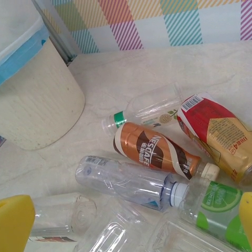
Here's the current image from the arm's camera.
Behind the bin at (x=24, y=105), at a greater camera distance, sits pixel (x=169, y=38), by 0.15 metres.
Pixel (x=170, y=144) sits 0.30 metres from the camera.
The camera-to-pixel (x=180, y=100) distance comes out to 0.34 metres.
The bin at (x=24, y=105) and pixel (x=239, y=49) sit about 0.46 metres from each other.
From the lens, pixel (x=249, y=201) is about 0.08 metres away.
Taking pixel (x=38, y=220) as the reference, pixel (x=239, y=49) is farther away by 0.14 metres.
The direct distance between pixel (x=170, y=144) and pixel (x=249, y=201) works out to 0.22 metres.
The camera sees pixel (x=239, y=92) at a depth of 0.37 metres.
